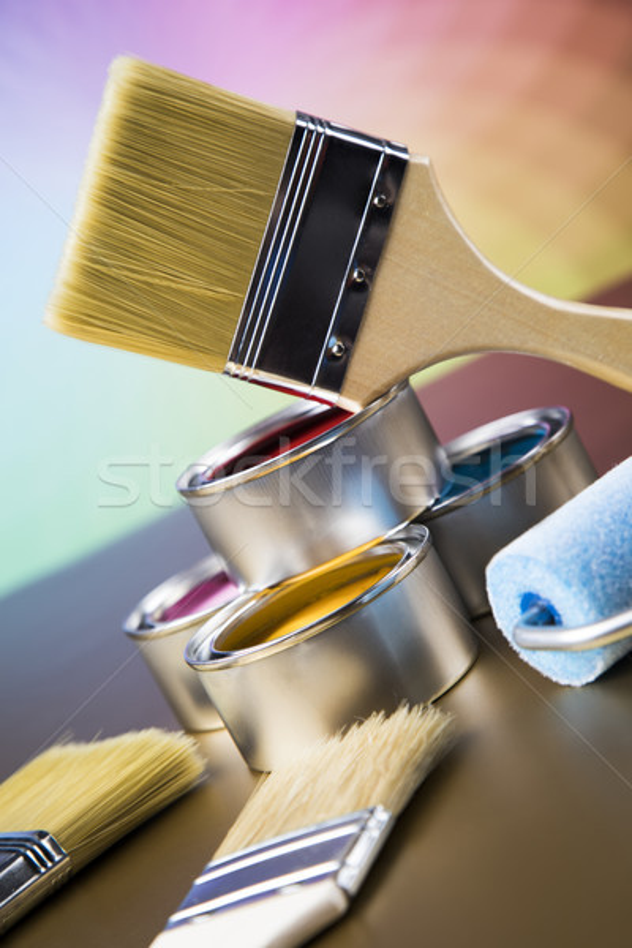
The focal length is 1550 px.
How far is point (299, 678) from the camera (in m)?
0.426
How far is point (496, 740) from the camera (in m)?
0.409
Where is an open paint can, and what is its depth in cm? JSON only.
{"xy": [334, 647], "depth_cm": 42.4}
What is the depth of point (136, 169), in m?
0.418
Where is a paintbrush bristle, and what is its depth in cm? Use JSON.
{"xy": [169, 215], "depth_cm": 42.2}
